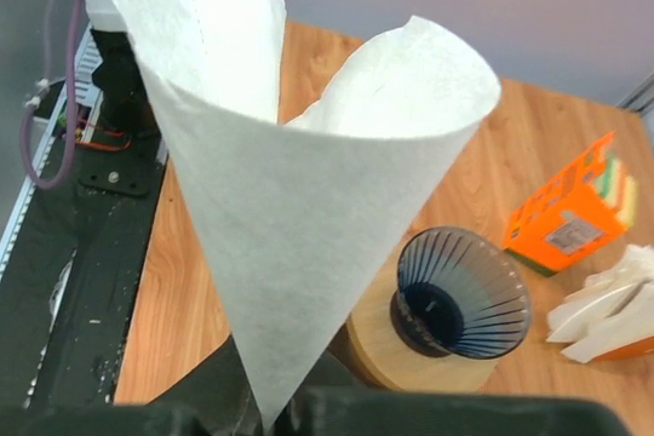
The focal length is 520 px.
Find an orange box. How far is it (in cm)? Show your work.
Location: (566, 222)
Opposite edges: (550, 180), (603, 245)
Span in pixels = √((603 − 550)² + (245 − 180)²) = 84 px
Actual span ≈ 9.1 cm
Distance from the camera = focal length × actual span ÷ span in pixels = 520 × 9.1 ÷ 84 = 56.3 cm
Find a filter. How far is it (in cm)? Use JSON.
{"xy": [462, 305], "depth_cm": 39.1}
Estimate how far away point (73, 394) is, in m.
0.435
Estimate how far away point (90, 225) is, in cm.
50.9
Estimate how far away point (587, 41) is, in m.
0.778
